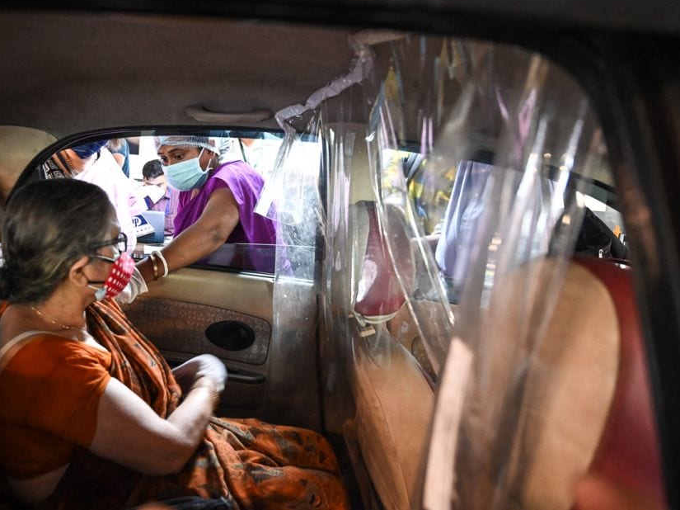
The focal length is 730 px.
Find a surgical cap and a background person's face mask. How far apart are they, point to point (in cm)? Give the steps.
Surgical cap: pixel (186, 142), depth ≈ 223.8 cm
Background person's face mask: pixel (186, 174), depth ≈ 229.1 cm
Difference in the image plane ≈ 9.5 cm
Depth difference = 229.1 - 223.8 = 5.3 cm
Distance = √(difference in the image plane² + depth difference²) = √(9.5² + 5.3²) = 10.9 cm
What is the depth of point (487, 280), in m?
1.04
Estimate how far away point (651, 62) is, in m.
0.87
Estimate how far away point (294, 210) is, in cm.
201.0
